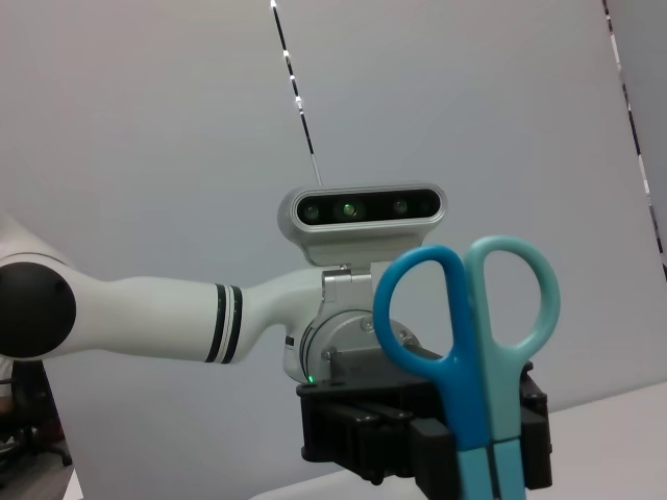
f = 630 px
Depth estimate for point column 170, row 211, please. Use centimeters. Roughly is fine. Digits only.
79

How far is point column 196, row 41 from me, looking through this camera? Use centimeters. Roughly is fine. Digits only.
78

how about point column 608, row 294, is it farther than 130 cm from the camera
no

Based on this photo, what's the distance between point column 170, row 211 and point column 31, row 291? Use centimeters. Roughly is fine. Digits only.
42

